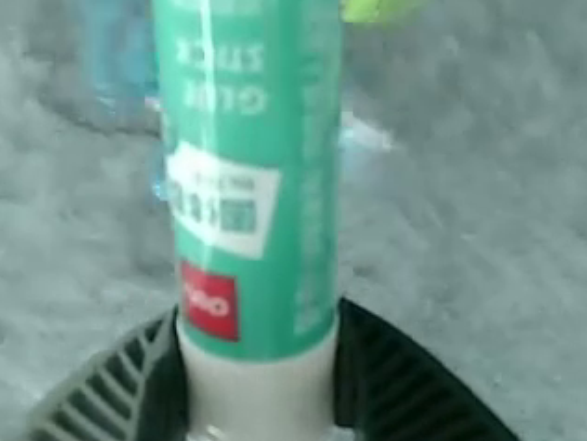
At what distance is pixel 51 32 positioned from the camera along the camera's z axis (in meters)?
0.269

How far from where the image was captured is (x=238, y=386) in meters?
0.113

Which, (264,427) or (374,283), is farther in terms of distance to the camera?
(374,283)

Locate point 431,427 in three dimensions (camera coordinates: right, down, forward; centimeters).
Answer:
(1.7, 2.5, 10.0)

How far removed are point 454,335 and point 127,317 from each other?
0.105 metres

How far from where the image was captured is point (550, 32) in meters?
0.243

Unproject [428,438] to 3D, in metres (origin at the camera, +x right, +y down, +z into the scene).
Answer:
(0.016, 0.026, 0.099)

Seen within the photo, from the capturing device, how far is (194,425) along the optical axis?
0.398 ft

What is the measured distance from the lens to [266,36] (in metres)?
0.085

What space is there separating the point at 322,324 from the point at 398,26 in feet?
0.518

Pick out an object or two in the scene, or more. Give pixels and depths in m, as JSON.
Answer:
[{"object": "glue stick", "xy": [247, 157], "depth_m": 0.092}]

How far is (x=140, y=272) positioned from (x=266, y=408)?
163 millimetres

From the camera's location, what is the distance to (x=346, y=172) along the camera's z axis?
0.257m

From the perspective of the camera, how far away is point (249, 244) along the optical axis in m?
0.099

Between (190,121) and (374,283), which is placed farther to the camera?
(374,283)

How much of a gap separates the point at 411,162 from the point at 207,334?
0.154 meters

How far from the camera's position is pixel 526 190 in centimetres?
24.8

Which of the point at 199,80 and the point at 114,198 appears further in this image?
the point at 114,198
